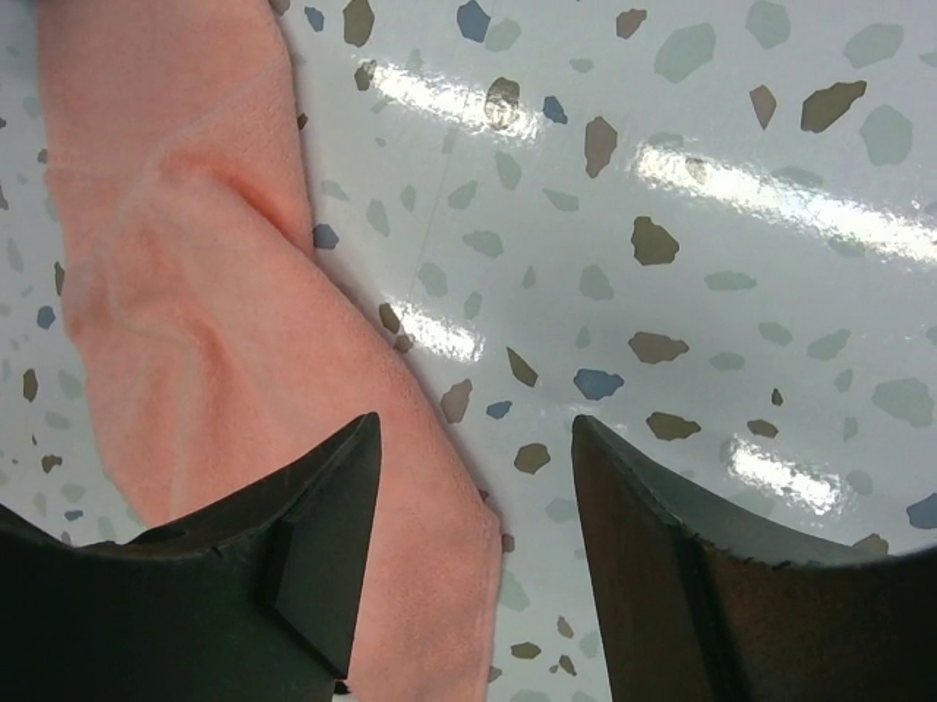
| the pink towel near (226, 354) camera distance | 27.6 centimetres |
